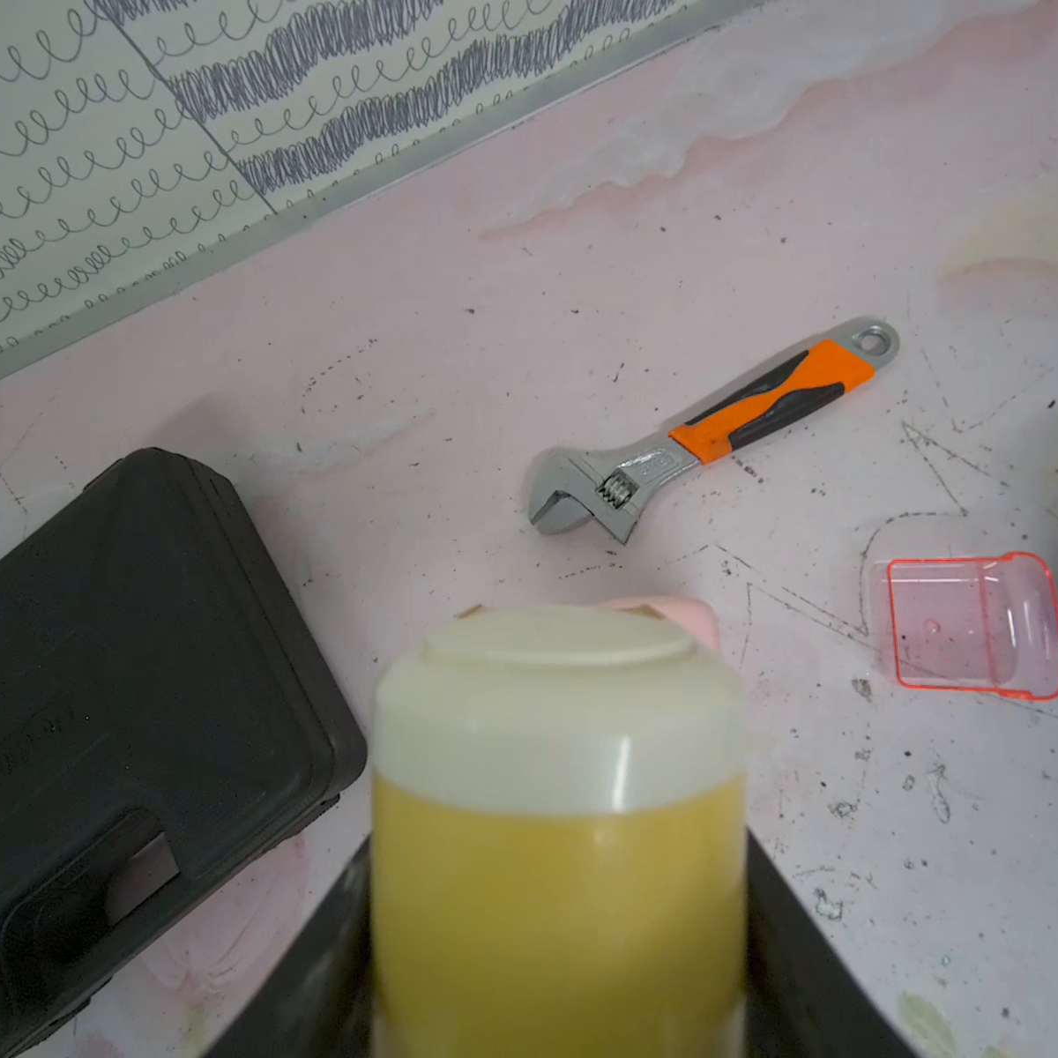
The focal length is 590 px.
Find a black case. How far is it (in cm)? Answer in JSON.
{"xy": [108, 703], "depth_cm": 26.6}
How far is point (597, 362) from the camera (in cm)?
33.3
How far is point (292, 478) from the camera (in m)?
0.35
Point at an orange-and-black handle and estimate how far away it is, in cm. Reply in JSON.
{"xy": [837, 361], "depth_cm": 29.6}
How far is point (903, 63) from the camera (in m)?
0.34
